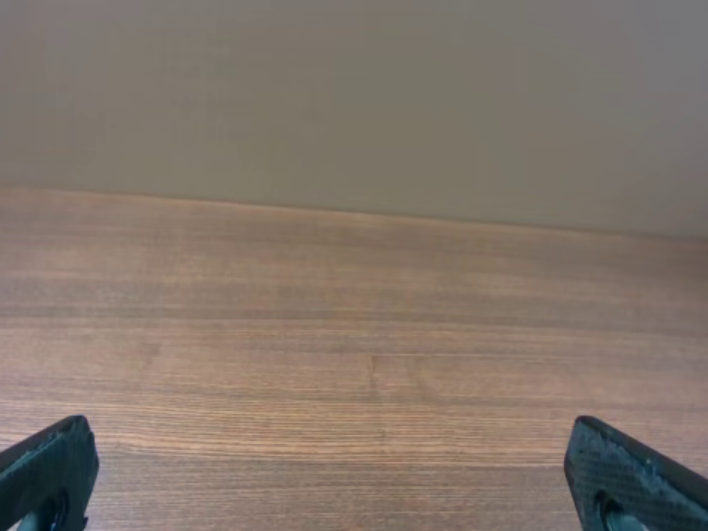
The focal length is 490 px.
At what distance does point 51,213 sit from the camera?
51.7 cm

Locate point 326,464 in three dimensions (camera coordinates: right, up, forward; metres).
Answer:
(-0.017, -0.120, 0.292)

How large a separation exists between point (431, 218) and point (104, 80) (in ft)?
1.371

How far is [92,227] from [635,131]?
2.136ft

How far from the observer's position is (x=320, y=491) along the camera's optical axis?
10.87 inches

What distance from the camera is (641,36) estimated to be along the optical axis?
0.558 m

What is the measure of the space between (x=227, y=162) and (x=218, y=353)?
0.293 m

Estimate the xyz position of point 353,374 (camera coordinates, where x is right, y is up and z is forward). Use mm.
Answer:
(-1, -82, 365)

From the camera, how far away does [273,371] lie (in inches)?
13.97

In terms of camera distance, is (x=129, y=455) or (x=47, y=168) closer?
(x=129, y=455)

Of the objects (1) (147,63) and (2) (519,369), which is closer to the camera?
(2) (519,369)

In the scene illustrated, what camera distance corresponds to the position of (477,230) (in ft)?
2.062

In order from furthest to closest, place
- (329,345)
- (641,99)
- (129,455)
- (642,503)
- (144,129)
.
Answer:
(641,99) > (144,129) > (329,345) > (129,455) > (642,503)

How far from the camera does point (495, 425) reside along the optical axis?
1.117 feet

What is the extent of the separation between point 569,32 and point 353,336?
0.422 meters

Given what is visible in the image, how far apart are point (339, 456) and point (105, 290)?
0.254 metres

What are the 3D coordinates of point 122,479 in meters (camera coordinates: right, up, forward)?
(-0.129, -0.119, 0.263)

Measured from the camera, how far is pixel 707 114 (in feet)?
2.023

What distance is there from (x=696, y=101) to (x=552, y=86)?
7.42 inches

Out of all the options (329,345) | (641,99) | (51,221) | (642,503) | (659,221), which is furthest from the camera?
(659,221)

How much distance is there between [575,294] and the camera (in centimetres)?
51.8

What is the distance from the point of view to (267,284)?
454mm

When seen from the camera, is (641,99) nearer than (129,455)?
No
